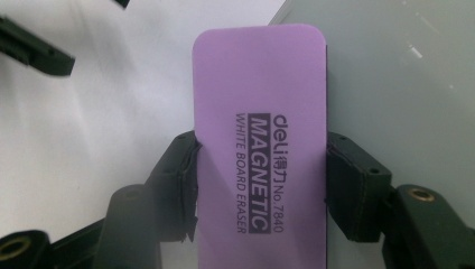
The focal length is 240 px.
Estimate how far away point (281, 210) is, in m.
0.082
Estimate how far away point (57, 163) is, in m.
0.187
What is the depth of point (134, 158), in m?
0.201
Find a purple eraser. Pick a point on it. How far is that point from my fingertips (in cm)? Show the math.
Where the fingertips would meet: pixel (256, 148), depth ≈ 11.2 cm
Purple eraser: pixel (259, 64), depth ≈ 8.1 cm
Forward = object depth - fingertip depth = 8.1 - 11.2 = -3.1 cm
Right of the fingertips ≈ -0.1 cm
Down from the fingertips ≈ -3.0 cm
Straight-line distance = √(forward² + right² + down²) = √((-3.1)² + (-0.1)² + (-3.0)²) = 4.3 cm
